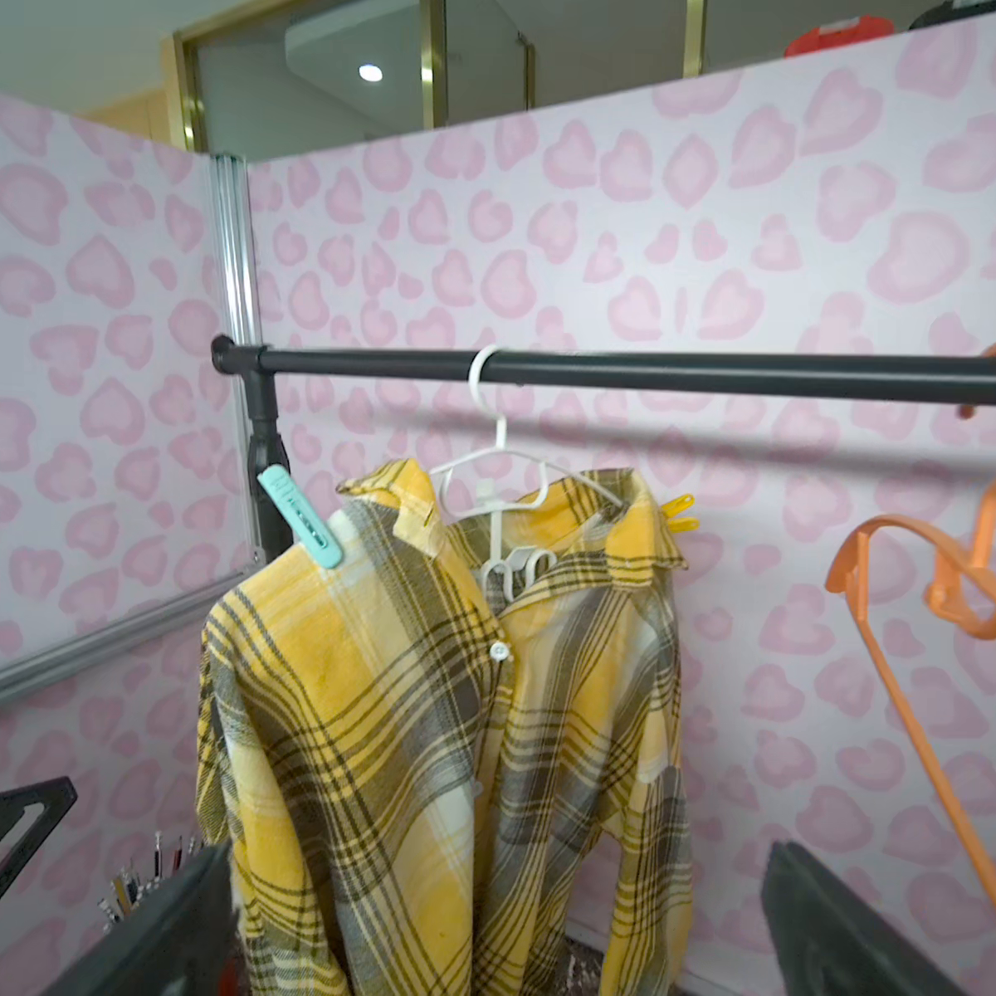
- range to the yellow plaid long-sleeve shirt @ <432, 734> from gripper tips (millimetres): 274
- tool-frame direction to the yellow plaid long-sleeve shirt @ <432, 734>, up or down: down
